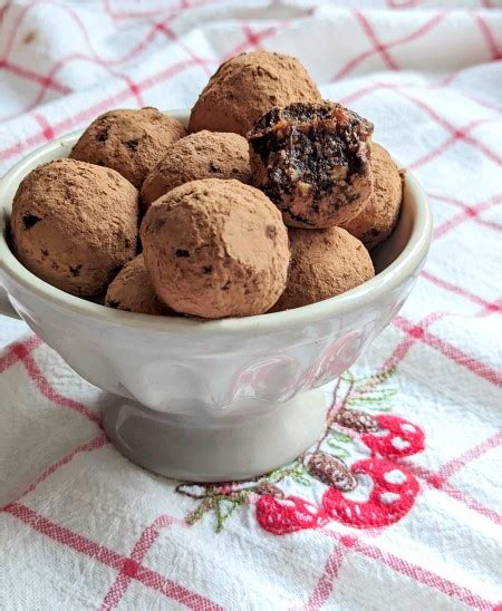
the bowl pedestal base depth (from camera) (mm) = 347
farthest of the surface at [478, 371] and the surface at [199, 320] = surface at [478, 371]
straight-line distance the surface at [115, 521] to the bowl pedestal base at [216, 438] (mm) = 33
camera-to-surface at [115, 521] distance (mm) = 334
